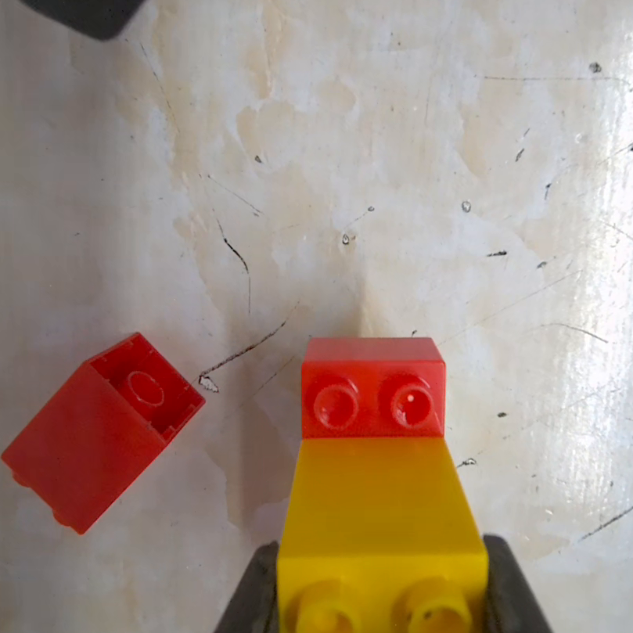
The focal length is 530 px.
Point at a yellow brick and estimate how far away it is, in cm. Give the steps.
Location: (383, 565)
Endpoints: (278, 603), (483, 601)
Apparent size = sqrt((483 - 278)^2 + (603 - 601)^2) = 205 px
True size ≈ 3.0 cm
Depth = focal length * true size / apparent size = 530 * 3.0 / 205 = 7.8 cm
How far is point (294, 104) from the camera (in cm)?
16.4
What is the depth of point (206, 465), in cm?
18.2
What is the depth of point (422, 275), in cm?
17.0
